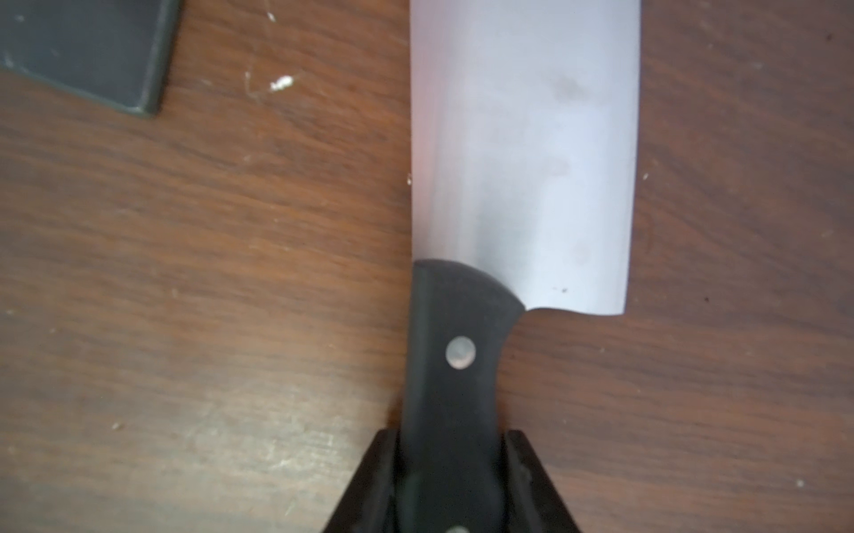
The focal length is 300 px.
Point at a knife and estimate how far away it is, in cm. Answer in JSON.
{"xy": [526, 71], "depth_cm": 8.8}
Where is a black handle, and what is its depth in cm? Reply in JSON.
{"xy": [464, 306], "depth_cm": 8.2}
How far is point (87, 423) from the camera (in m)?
0.088
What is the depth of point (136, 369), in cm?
8.8
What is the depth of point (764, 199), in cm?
10.2
